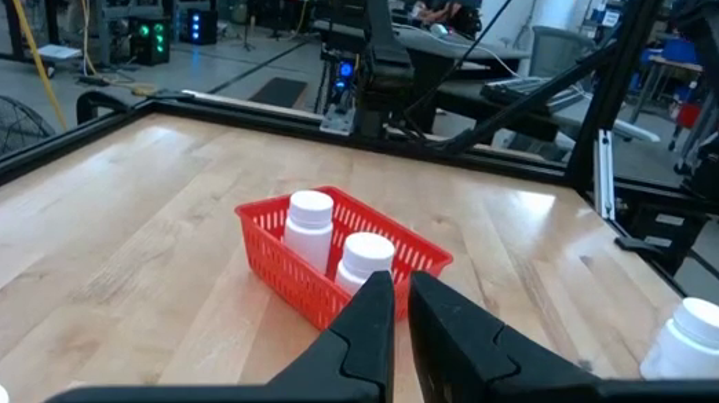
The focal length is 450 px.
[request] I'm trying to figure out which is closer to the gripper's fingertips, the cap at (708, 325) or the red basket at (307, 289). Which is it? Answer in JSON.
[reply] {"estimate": "red basket"}
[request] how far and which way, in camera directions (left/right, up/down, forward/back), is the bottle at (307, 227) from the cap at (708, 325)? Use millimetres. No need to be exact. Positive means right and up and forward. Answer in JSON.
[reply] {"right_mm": -284, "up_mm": 66, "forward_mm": 52}
